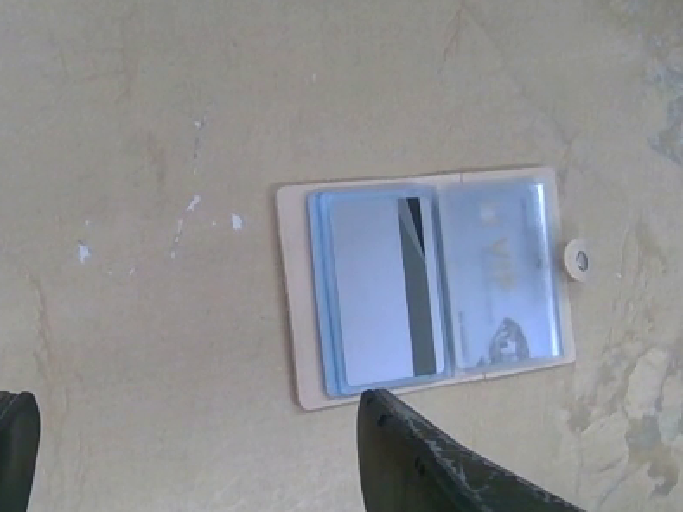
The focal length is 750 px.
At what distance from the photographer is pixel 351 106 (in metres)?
0.370

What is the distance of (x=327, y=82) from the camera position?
36.5 cm

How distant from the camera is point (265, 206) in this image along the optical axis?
1.135ft

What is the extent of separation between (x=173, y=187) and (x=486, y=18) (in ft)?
0.641

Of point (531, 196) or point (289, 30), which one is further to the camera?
point (531, 196)

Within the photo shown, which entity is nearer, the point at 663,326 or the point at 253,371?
the point at 253,371

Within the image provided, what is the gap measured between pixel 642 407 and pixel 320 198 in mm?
224

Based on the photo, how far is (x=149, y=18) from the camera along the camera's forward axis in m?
0.329

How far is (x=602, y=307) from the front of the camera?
16.93 inches

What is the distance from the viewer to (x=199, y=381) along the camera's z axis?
32.6 centimetres

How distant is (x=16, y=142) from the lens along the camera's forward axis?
0.298 m

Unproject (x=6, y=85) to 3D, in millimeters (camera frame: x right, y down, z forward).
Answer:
(-141, -72, 298)

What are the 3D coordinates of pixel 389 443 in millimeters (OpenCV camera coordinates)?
(7, 30, 122)

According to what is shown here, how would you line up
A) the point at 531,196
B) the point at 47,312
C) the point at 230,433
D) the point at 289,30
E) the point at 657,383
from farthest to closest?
the point at 657,383 → the point at 531,196 → the point at 289,30 → the point at 230,433 → the point at 47,312

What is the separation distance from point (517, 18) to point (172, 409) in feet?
0.903

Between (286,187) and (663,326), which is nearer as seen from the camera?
(286,187)

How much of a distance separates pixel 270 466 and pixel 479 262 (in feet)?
0.483

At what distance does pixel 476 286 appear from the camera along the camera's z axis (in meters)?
0.388

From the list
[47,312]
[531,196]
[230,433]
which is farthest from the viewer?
[531,196]

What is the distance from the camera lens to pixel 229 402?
332 mm

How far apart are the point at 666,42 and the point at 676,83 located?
0.025 m

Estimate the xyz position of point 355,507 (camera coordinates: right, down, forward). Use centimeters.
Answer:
(0.6, 12.0, 35.5)

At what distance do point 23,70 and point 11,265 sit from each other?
0.274ft
